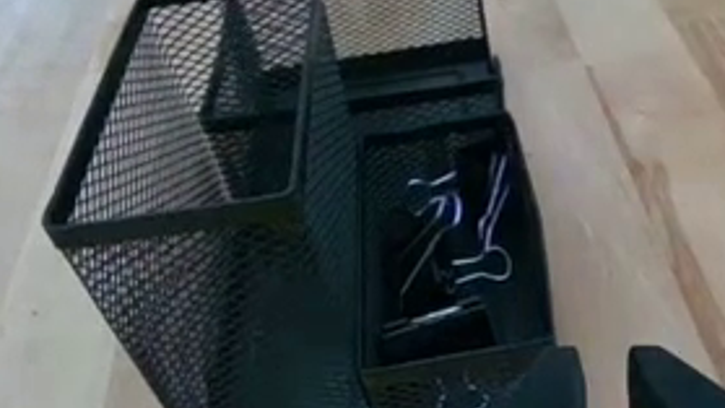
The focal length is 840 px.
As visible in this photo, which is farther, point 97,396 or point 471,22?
point 471,22

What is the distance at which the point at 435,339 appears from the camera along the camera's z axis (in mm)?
243

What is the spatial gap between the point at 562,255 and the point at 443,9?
0.133 m

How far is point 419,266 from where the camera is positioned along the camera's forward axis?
26.9cm

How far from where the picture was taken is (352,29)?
0.376 m

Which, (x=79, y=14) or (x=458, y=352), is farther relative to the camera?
(x=79, y=14)

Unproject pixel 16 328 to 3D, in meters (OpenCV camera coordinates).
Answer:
(-0.119, 0.044, 0.320)

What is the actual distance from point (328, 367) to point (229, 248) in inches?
1.96

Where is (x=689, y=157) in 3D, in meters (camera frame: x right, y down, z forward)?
(0.126, -0.018, 0.311)

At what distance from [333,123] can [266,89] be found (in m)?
0.025

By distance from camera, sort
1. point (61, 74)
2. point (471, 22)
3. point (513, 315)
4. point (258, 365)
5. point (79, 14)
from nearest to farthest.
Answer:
1. point (258, 365)
2. point (513, 315)
3. point (471, 22)
4. point (61, 74)
5. point (79, 14)

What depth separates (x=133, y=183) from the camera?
8.76 inches

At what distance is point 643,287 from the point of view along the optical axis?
0.269m

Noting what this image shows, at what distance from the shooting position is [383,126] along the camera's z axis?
31.0 centimetres

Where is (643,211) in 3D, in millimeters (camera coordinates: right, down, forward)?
(102, 3, 295)

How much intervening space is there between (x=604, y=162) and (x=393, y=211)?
0.090m

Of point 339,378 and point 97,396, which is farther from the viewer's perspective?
point 97,396

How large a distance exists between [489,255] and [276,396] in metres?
0.079

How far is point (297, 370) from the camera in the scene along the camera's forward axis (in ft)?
0.762

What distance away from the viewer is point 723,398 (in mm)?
82

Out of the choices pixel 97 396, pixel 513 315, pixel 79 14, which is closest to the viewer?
pixel 513 315

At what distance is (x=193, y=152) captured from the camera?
26.0 centimetres

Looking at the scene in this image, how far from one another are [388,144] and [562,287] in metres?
0.080
